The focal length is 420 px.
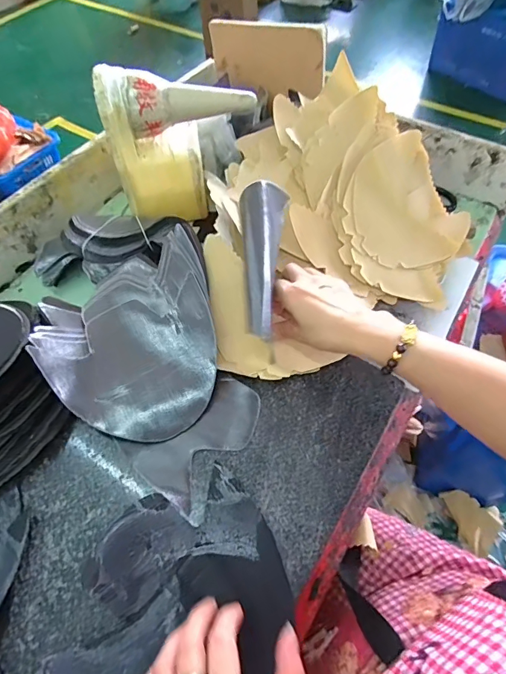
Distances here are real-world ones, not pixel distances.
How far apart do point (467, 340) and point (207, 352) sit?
1.375 feet

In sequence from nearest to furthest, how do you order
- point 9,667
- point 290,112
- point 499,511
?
1. point 9,667
2. point 290,112
3. point 499,511

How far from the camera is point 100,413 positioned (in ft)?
1.368

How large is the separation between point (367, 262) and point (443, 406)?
0.634ft

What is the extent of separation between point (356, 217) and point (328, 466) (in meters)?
0.286

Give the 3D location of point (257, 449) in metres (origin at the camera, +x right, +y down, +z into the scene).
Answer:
(0.005, 0.110, 0.407)

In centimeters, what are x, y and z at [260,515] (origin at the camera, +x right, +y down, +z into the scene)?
(0.7, 16.0, 37.1)

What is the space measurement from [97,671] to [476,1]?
104.35 inches

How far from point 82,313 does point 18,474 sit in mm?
181

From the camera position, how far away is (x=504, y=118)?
2.182 metres

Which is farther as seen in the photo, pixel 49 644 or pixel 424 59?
pixel 424 59

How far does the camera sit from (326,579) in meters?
0.392

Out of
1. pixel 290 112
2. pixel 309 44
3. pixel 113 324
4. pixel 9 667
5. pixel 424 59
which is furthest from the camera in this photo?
pixel 424 59

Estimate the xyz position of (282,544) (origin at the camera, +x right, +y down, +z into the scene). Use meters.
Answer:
(0.026, 0.180, 0.361)

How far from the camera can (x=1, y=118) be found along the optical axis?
1.664 meters

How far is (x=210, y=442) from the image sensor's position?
16.16 inches

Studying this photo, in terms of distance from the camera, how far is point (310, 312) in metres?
0.398

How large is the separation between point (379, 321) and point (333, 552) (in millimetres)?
224

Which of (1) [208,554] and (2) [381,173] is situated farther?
(2) [381,173]

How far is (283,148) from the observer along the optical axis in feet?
1.746

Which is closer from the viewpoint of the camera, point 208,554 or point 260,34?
point 208,554

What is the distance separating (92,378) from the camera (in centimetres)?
42.7

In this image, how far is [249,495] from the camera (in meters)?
0.382
